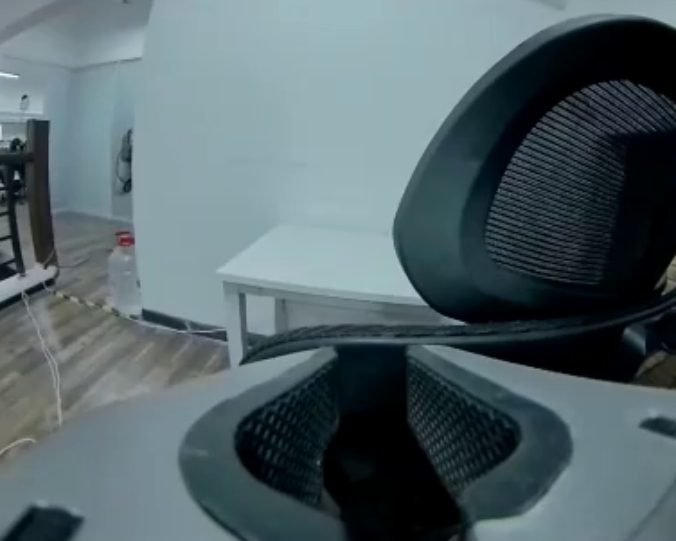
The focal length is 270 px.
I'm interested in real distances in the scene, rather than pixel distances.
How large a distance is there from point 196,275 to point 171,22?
1.436m

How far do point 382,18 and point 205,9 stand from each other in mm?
930

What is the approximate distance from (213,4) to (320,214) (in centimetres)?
126.8

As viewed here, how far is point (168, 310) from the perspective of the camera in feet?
5.415

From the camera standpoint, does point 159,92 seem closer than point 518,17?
No

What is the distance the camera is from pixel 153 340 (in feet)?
5.074

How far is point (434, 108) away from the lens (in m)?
1.054

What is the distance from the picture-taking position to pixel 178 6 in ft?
3.080

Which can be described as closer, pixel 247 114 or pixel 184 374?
pixel 247 114

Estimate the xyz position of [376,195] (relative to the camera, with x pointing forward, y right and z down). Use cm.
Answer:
(124.3, 18.2, -35.7)

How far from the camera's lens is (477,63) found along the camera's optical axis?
94.0 cm

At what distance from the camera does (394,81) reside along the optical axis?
1.026m

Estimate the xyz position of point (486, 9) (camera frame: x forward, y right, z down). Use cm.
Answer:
(81.7, 70.7, -124.1)

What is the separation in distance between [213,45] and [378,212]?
1.213m

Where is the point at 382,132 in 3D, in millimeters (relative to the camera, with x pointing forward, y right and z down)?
(1125, 197, -634)

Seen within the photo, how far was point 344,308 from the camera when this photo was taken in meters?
0.787

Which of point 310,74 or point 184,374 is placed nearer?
point 310,74

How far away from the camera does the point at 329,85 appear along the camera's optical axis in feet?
3.492

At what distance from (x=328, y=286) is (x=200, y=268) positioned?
1066 millimetres

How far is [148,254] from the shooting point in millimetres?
1513

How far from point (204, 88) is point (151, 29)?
558mm
